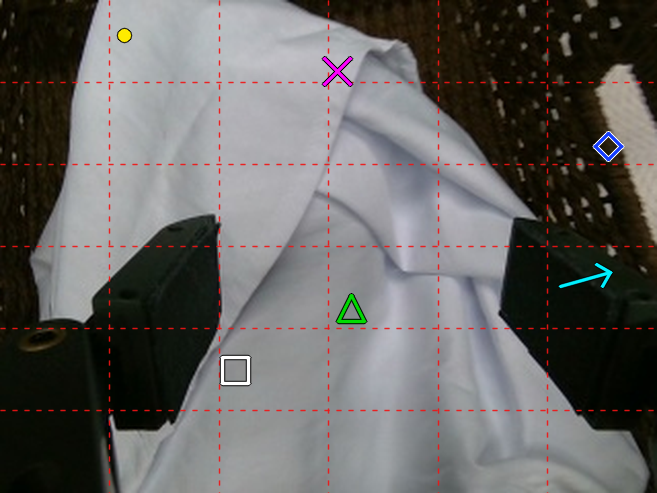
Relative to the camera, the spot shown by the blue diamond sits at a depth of 16.7 cm.
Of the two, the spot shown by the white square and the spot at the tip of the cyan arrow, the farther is the spot shown by the white square.
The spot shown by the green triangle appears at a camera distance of 17.2 cm.
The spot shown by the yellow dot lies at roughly 17.0 cm from the camera.
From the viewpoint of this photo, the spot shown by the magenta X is 15.8 cm away.
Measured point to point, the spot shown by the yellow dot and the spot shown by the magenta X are 8.4 cm apart.
